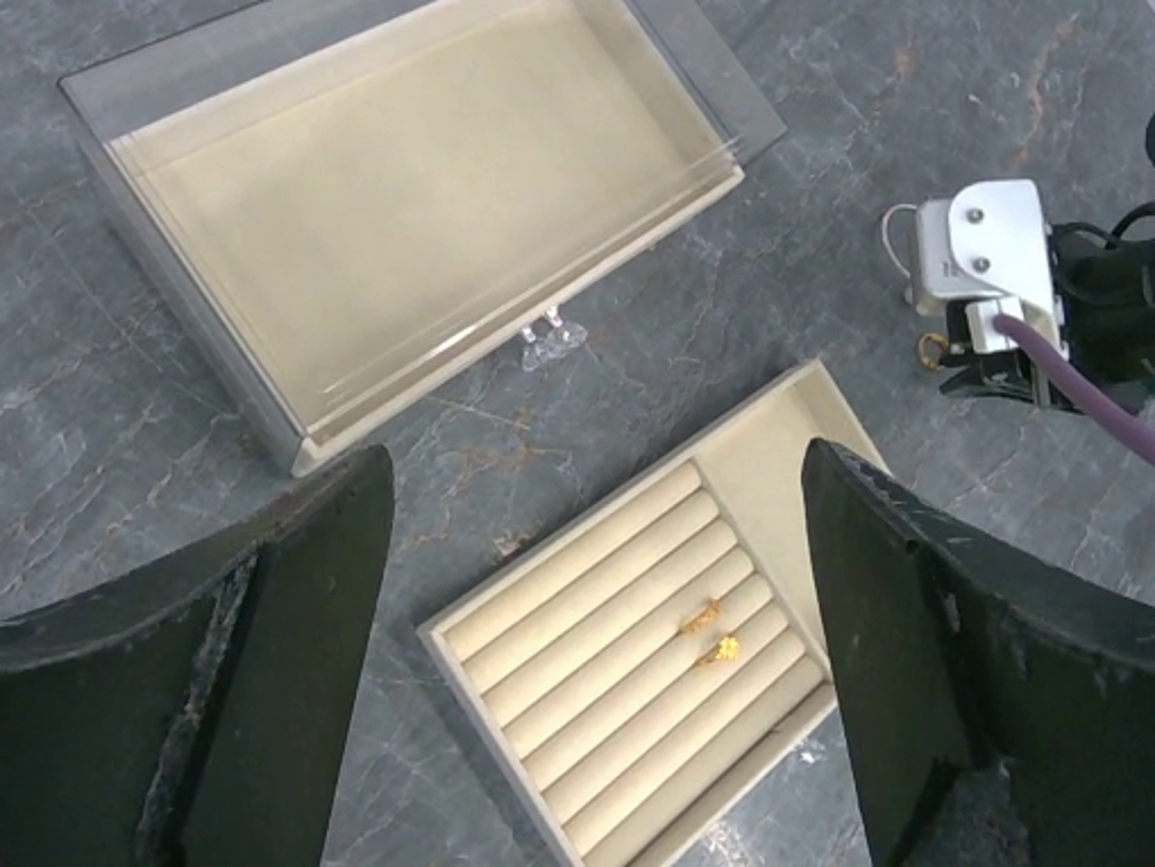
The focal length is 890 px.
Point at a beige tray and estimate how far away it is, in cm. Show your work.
Location: (625, 741)
Edges: (611, 498), (786, 752)
Size in pixels = √((786 − 611)² + (752 − 498)²) = 308 px
True size ≈ 13.5 cm
Distance = focal length × true size ÷ size in pixels = 890 × 13.5 ÷ 308 = 39.0 cm
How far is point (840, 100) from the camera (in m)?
0.534
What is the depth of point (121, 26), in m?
0.386
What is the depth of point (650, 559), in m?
0.398
